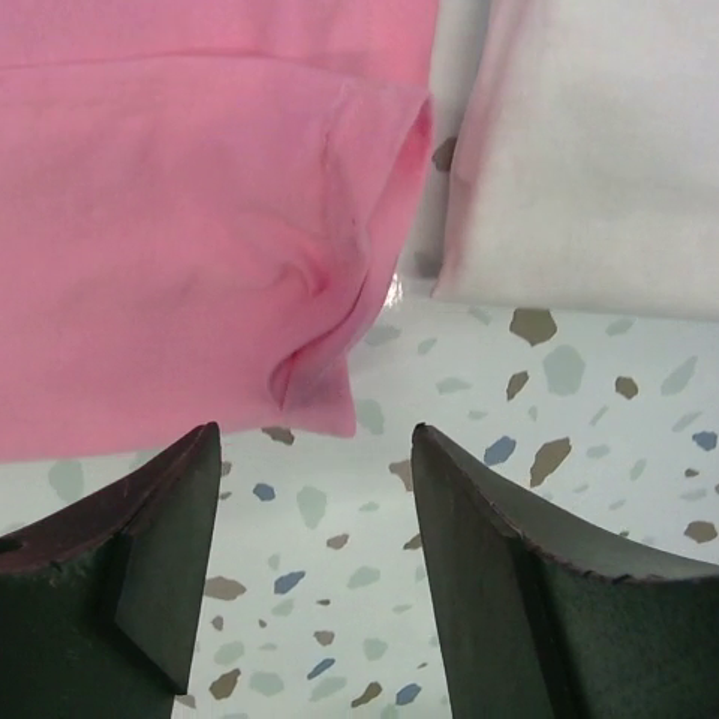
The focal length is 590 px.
> Estimate how far the cloth near [619, 173] sits to the left or right of the gripper tips. In millimeters, please. Reply in plain English.
Compared with the fingertips, the cloth near [619, 173] sits off to the side by 90 mm right.
> How far does the arm still need to advance before the fingertips are even with the cloth near [619, 173], in millimeters? Reply in plain English.
Along the tool axis, the cloth near [619, 173] sits beyond the tool tip by 74 mm.
